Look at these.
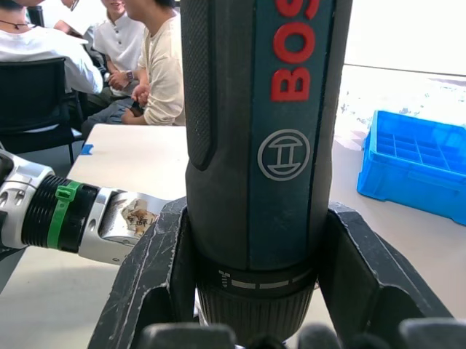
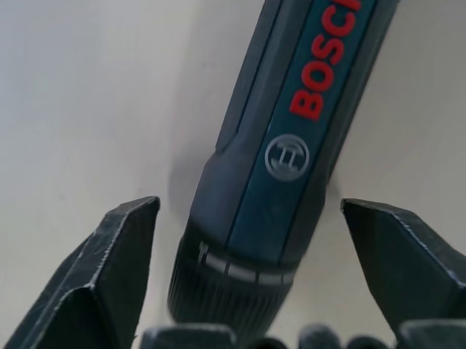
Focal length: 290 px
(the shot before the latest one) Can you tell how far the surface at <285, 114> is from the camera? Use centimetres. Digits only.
5.7
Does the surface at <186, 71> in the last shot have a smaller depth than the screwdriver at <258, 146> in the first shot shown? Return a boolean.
false
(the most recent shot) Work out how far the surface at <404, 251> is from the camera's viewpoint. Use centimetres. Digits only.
7.0
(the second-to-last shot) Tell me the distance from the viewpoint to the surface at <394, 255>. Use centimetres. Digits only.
6.2
